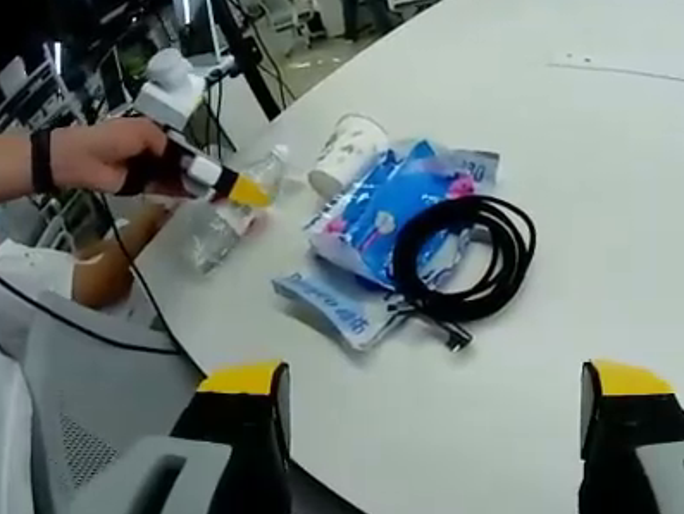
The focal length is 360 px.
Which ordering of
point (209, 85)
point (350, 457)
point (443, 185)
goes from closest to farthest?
point (350, 457)
point (443, 185)
point (209, 85)

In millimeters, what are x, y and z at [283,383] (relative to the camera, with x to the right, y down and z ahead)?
(-19, 39, 108)

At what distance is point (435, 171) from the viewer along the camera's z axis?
1.040ft

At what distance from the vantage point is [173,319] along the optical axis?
0.39 metres

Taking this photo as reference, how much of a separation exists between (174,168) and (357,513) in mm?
342

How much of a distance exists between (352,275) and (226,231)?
21.0cm

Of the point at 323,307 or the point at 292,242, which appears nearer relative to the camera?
the point at 323,307

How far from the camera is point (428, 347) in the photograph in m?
0.25

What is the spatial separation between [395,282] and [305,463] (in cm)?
15.3

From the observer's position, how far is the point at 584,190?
26.4 centimetres

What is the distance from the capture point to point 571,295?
0.719 ft

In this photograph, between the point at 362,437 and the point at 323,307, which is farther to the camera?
the point at 323,307

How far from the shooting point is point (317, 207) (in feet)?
1.35

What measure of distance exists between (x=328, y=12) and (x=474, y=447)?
177.86 inches

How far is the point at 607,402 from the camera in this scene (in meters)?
0.07

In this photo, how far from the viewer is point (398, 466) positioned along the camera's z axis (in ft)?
0.67

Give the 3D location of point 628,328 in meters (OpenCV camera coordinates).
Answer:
(0.182, 0.056, 0.183)

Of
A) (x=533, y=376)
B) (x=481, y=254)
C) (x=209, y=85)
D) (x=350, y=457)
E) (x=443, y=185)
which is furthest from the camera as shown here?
(x=209, y=85)

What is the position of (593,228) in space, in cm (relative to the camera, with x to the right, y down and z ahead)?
(19.8, -1.8, 24.0)

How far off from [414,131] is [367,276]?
0.24m

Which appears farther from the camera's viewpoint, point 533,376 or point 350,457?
point 350,457

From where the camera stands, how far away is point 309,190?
0.44 m

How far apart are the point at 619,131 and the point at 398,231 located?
10.36 inches
